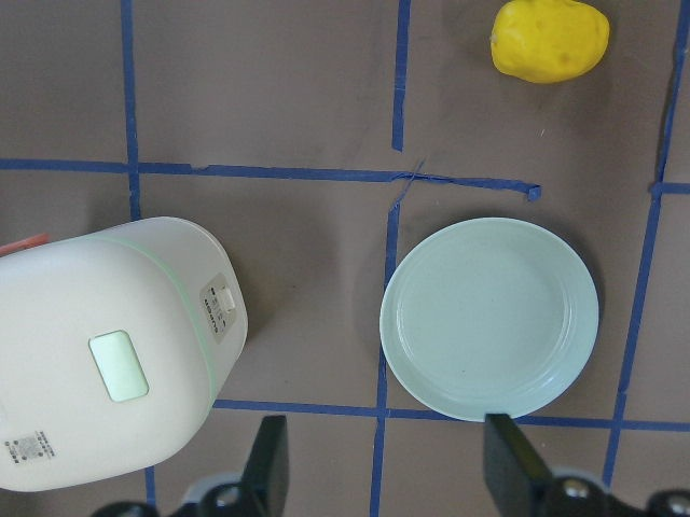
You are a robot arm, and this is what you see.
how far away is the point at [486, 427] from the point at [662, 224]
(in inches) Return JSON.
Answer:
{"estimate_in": 15.7}
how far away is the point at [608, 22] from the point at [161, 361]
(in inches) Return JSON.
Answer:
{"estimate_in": 16.2}
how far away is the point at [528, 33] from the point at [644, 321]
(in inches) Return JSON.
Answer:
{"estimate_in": 11.4}
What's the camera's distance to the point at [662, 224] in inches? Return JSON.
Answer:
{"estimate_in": 17.9}
